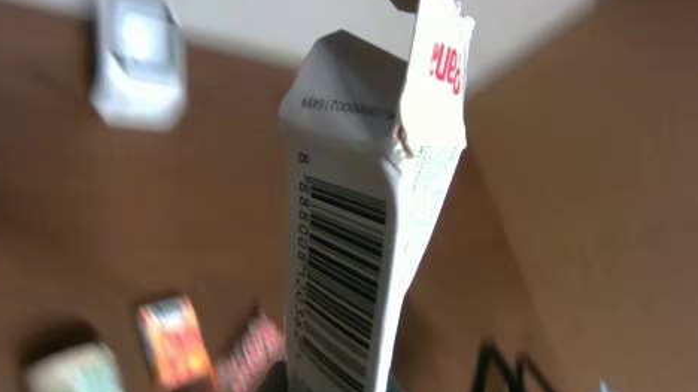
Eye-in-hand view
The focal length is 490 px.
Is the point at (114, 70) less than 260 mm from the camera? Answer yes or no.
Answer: No.
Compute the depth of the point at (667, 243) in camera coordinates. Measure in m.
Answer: About 0.859 m.
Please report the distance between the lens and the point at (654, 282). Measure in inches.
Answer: About 34.4 in.
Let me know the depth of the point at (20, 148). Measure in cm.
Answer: About 45.5 cm.
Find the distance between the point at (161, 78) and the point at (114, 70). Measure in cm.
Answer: About 5.1 cm.
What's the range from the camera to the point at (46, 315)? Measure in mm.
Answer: About 411 mm.
